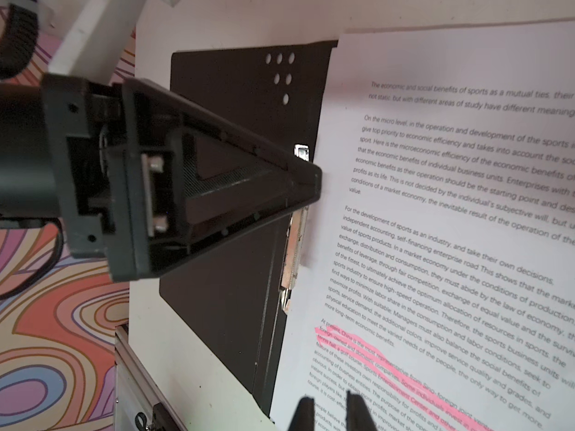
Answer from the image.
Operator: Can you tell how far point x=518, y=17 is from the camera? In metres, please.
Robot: about 0.144 m
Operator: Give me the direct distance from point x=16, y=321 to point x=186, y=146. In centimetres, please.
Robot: about 59.6 cm
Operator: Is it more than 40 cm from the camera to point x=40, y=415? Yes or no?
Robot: yes
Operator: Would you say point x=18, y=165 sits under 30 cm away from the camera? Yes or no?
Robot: yes
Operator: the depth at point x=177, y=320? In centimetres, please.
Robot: about 43.6 cm
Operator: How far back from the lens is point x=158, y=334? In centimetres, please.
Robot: about 49.0 cm
